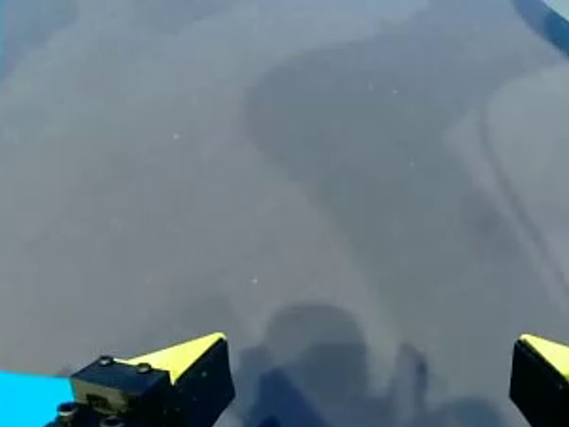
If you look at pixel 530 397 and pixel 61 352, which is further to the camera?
pixel 61 352

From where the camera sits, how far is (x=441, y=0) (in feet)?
1.257

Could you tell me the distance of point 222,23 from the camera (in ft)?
1.298

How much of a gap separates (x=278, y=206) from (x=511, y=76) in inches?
10.36

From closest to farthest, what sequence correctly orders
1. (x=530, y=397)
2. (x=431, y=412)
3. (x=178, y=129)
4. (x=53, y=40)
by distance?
(x=530, y=397) < (x=431, y=412) < (x=178, y=129) < (x=53, y=40)

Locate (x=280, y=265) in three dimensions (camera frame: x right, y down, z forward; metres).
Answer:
(-0.003, 0.038, 0.291)

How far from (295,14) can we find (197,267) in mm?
277

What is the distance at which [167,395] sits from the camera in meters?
0.080

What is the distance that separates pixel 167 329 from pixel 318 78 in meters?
0.250

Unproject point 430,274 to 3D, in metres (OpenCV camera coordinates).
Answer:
(0.104, 0.046, 0.275)

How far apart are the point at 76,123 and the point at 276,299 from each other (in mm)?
272

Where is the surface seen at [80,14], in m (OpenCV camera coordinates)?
(-0.292, -0.255, 0.443)

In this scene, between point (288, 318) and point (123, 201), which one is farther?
point (123, 201)

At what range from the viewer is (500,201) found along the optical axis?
0.288 metres

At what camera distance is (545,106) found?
0.317m

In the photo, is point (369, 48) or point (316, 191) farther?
point (369, 48)

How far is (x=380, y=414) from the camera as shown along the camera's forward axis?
0.797 ft

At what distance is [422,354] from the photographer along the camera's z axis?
25.4cm

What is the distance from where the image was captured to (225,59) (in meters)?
0.374

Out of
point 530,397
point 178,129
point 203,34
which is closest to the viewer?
point 530,397

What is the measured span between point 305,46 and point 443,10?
0.165 metres

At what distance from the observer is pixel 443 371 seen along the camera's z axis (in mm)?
248

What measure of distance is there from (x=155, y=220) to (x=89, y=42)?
0.876ft
